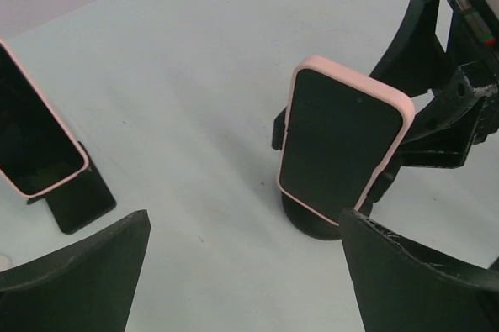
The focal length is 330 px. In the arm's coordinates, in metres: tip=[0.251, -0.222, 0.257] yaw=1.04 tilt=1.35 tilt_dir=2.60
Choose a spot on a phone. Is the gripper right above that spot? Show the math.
Phone: pixel (342, 148)
Spot straight below the gripper: (242, 285)
Error right in the image ≈ 0.069 m
Error up in the image ≈ 0.064 m
Image right, in the arm's axes = (cos(yaw), sin(yaw)) = (cos(1.04), sin(1.04)) = (0.506, 0.862)
Image up, in the arm's axes = (-sin(yaw), cos(yaw)) = (-0.862, 0.506)
Move = error right * image right + error up * image up = 0.069 * (0.506, 0.862) + 0.064 * (-0.862, 0.506) = (-0.020, 0.092) m
New position = tip + move = (0.251, -0.222) + (-0.020, 0.092) = (0.231, -0.130) m
Length of the move = sqrt((-0.020)^2 + 0.092^2) = 0.094 m
Lined up (within 0.02 m)? 0.094 >= 0.02, so no
